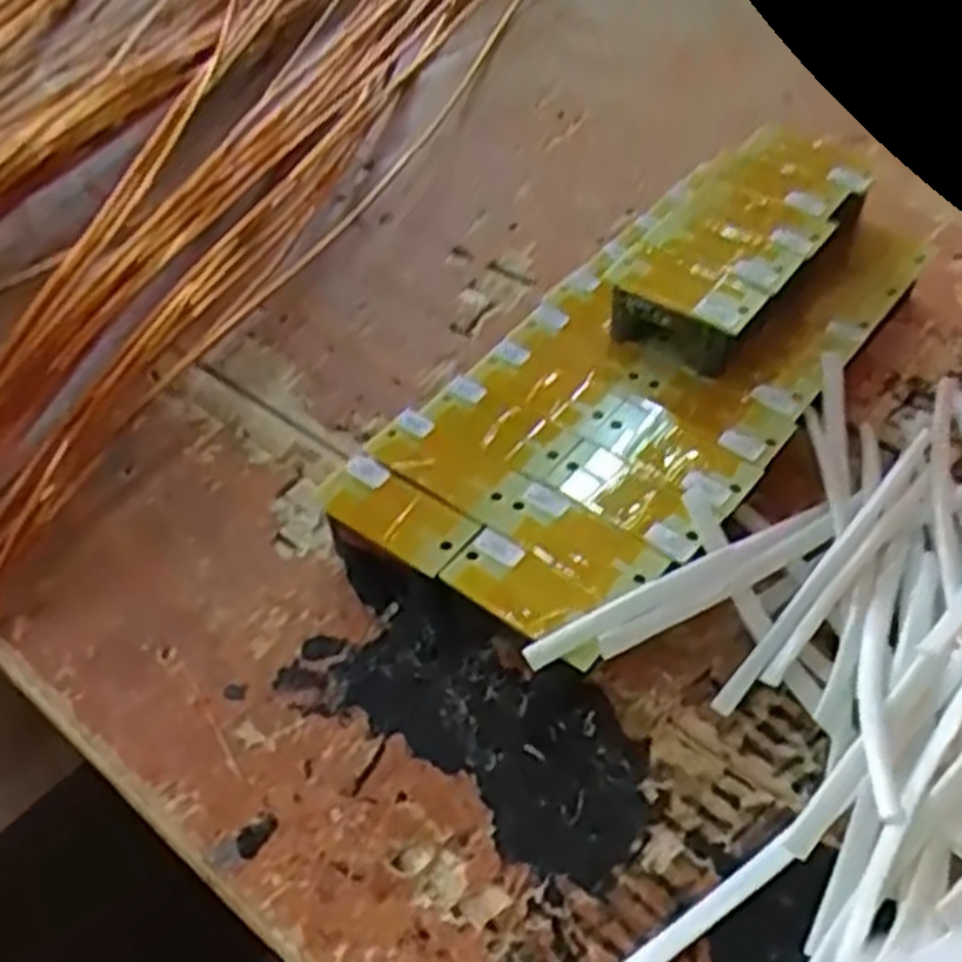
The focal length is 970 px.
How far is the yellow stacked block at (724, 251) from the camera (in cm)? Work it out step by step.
Edges: (822, 139), (640, 341)
True size ≈ 13.7 cm
Apparent size = sqrt((822 - 640)^2 + (341 - 139)^2) = 272 px
Depth = focal length * true size / apparent size = 970 * 13.7 / 272 = 48.9 cm
